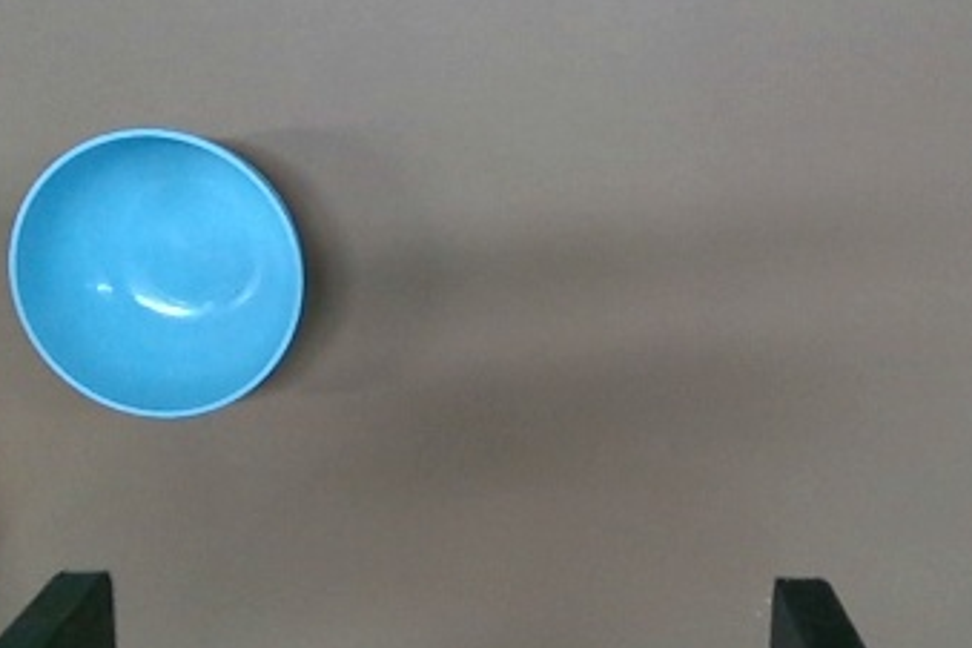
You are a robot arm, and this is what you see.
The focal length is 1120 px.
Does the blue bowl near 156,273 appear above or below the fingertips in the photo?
Above.
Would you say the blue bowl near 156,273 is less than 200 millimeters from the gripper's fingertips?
Nope.
